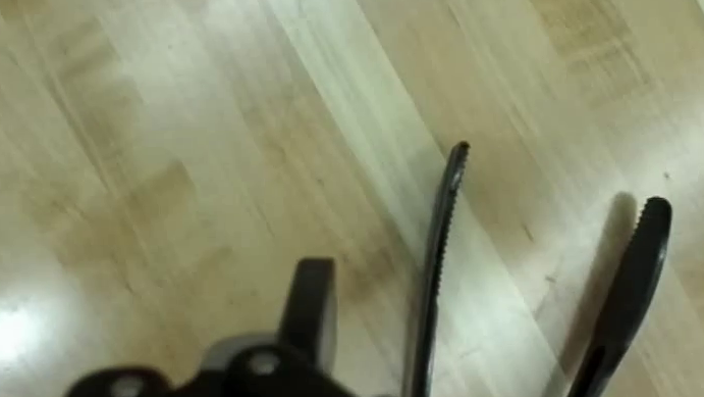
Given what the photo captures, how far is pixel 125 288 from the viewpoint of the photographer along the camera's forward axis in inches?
10.16

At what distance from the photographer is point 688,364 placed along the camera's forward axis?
258 mm

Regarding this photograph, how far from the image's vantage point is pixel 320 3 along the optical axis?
253 millimetres

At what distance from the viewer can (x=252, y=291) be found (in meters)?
0.258

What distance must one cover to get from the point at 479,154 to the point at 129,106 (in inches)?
4.66

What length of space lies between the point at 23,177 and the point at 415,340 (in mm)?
142

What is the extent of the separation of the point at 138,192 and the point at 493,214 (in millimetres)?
121

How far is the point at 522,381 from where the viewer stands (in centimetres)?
25.9

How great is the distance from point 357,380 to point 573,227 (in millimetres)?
92

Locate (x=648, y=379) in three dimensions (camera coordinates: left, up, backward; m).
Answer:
(-0.105, -0.064, -0.258)

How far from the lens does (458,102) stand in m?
0.255

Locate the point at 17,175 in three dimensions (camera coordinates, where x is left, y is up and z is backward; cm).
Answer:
(11.0, 0.8, -25.6)

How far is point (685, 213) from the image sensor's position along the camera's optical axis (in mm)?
255

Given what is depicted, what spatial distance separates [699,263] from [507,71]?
0.315ft

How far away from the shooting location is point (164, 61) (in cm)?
25.5

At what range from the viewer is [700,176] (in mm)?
254

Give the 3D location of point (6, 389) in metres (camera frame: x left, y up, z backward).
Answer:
(0.116, -0.064, -0.260)

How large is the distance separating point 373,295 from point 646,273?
9.3 centimetres
